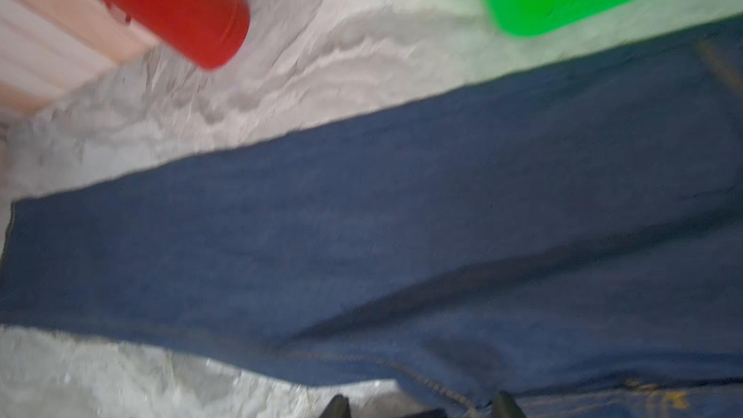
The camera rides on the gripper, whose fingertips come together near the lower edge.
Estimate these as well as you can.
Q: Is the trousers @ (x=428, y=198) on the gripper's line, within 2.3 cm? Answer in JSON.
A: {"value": true}
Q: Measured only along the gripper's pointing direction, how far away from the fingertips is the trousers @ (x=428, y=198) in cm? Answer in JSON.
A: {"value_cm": 16.4}
